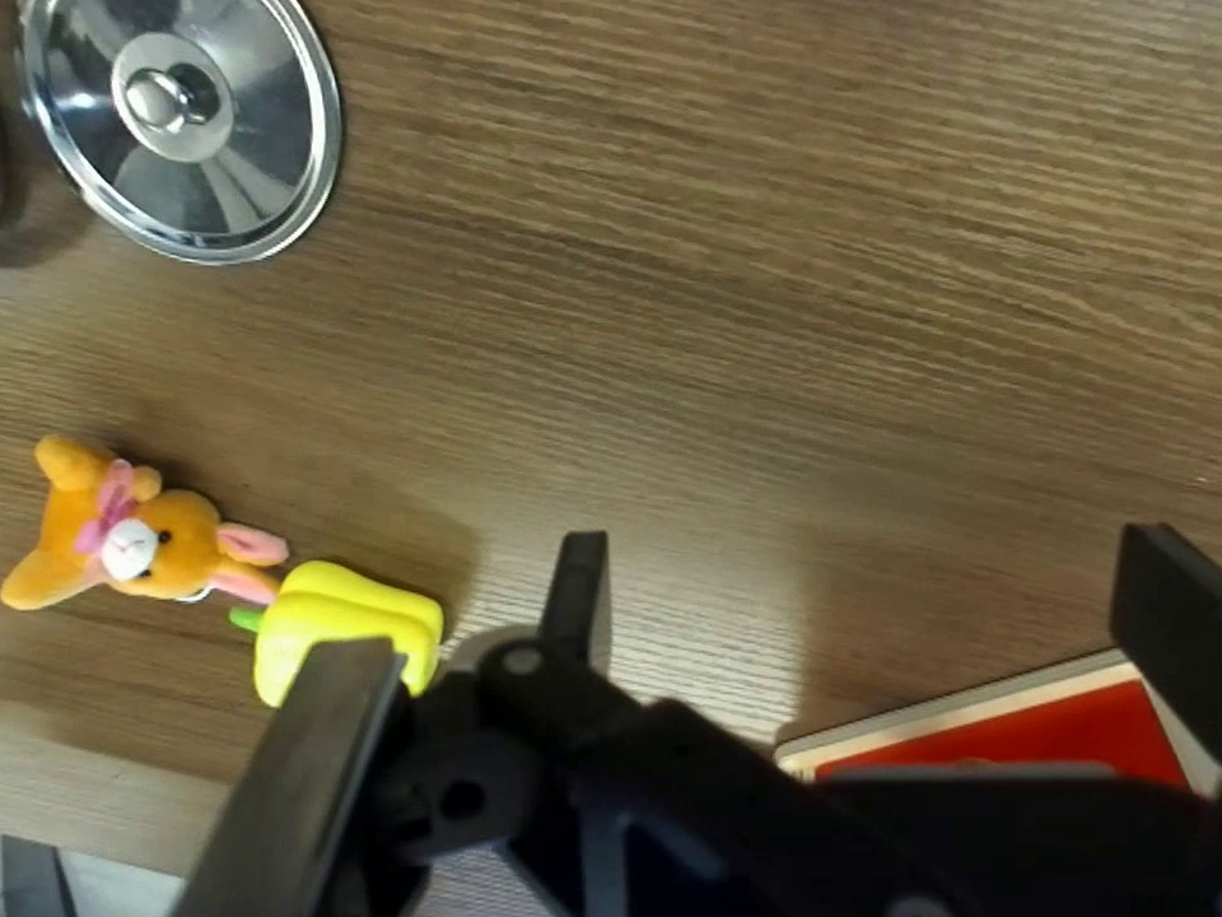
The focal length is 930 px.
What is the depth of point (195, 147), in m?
0.28
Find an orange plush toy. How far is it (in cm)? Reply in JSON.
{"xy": [134, 536], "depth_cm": 31.6}
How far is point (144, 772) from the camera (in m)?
0.42
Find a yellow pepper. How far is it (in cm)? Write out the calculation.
Location: (332, 606)
Endpoints: (256, 636), (441, 621)
Span in the image = sqrt((441 - 256)^2 + (636 - 621)^2) = 186 px
Actual span: about 6.1 cm
Depth = focal length * actual span / span in the image = 930 * 6.1 / 186 = 30.5 cm
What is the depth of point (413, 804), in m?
0.11
